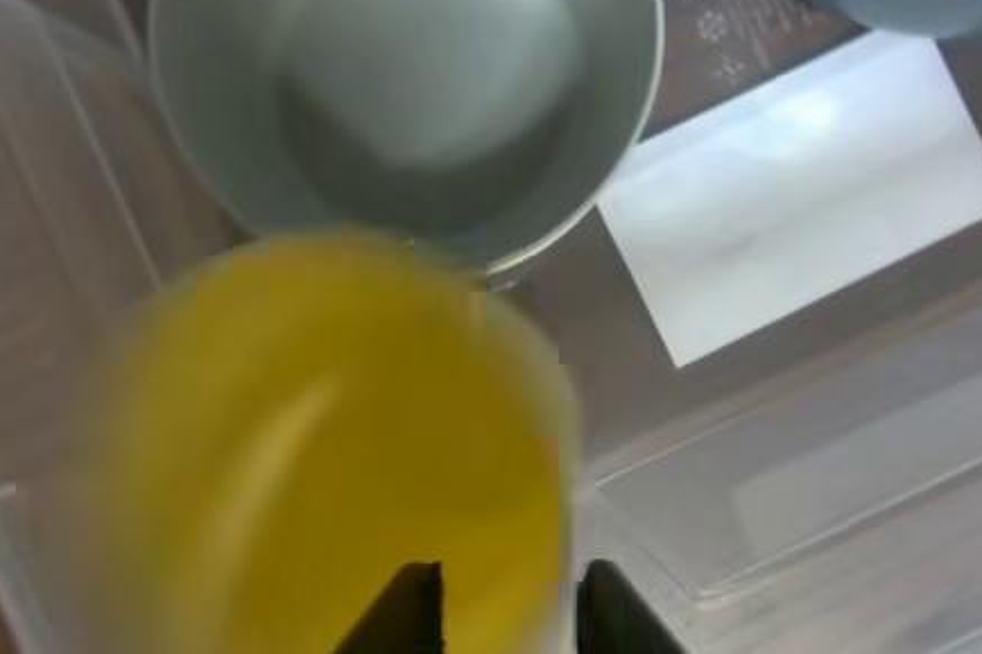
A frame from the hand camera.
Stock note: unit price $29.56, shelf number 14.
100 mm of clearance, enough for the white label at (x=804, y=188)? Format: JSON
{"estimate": true}

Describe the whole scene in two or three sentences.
A blurry yellow rounded object fills the lower left, with two dark gripper tips at the bottom edge. Above it is a grey-green round container, and a white rectangular piece that looks like paper or a label lies to the right. Clear plastic-looking surfaces appear along the left and lower right, and part of a grey-blue object shows in the top right corner.

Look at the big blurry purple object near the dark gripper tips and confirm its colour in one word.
Yellow

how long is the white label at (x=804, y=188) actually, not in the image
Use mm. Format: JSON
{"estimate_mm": 121}

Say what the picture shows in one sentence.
A close-up view shows a blurry yellow rounded object by dark gripper tips, with a grey-green round container, a white rectangle and clear plastic-looking surfaces around it.

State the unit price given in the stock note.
$29.56 per unit

